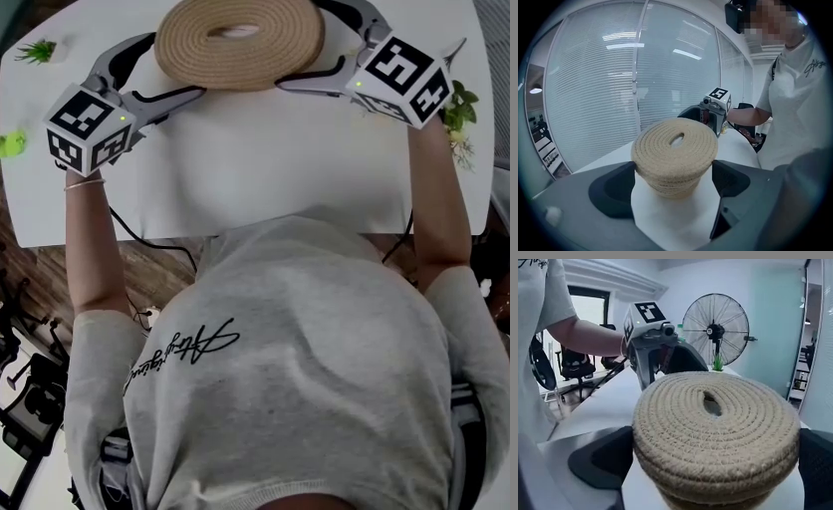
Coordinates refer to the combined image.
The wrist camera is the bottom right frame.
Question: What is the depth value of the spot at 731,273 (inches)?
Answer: Depth: 65.1 in.

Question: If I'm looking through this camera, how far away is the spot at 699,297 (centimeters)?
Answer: The camera is 215.7 cm from the spot at 699,297.

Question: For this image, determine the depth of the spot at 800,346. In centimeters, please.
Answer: Approximately 133.5 cm.

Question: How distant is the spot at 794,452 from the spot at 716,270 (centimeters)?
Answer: About 279.5 cm.

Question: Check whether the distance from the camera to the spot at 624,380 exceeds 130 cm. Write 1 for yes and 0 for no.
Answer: 0

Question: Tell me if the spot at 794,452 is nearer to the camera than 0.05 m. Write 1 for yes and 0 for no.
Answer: 0

